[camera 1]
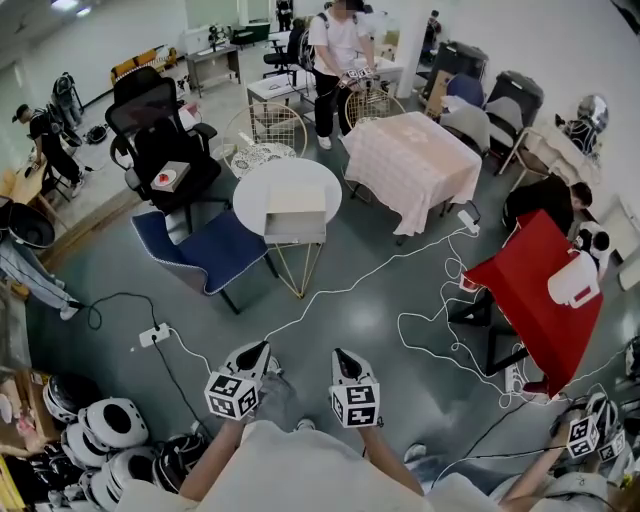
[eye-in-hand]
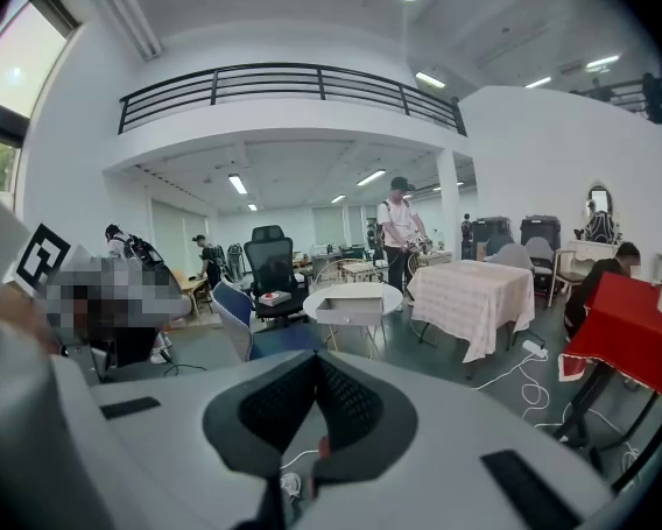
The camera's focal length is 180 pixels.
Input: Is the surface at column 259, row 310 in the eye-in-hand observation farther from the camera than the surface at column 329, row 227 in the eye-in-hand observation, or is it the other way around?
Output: The surface at column 329, row 227 in the eye-in-hand observation.
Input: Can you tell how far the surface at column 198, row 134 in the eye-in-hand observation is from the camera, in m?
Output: 1.45 m.
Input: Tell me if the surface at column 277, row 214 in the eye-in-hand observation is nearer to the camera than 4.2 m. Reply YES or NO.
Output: NO.
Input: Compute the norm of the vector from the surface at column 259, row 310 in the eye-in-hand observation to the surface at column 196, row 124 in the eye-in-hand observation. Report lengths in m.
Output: 2.26 m.
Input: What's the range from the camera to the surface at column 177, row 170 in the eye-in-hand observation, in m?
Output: 2.42 m.
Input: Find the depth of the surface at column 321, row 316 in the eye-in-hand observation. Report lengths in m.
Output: 0.63 m.
